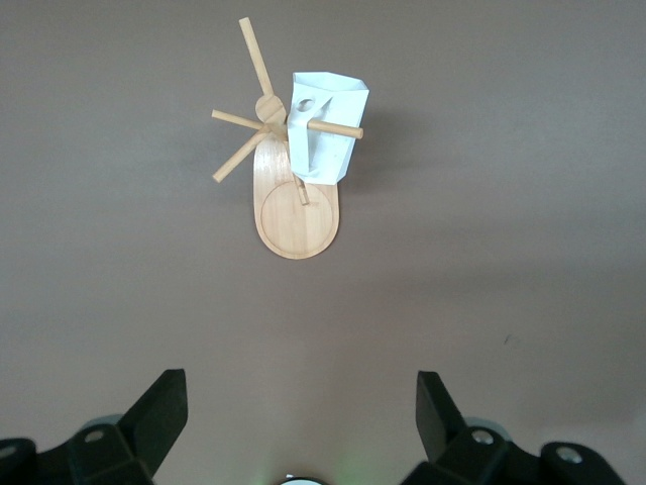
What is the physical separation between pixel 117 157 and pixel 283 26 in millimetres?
338

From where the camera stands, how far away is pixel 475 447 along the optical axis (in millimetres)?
101

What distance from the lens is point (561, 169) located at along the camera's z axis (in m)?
0.641

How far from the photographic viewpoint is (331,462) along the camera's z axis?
723mm

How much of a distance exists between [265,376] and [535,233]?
527 millimetres

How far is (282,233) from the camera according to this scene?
645 millimetres

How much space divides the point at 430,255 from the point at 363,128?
23.7 cm

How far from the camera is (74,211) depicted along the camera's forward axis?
648 millimetres

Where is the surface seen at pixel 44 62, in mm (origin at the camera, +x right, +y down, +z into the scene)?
(-444, -291, 612)

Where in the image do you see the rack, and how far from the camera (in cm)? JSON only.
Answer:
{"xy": [296, 214], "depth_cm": 64.0}

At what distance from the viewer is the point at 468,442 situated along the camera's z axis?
4.08 inches

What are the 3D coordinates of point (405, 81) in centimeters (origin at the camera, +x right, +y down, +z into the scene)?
(12.6, -26.3, 62.0)

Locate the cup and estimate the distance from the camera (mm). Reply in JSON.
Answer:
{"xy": [329, 136], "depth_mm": 390}

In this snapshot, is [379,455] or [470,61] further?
[379,455]

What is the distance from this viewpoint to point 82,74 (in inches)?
24.21

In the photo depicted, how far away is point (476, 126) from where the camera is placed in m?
0.631

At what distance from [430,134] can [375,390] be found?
451 millimetres

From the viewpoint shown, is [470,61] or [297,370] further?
[297,370]
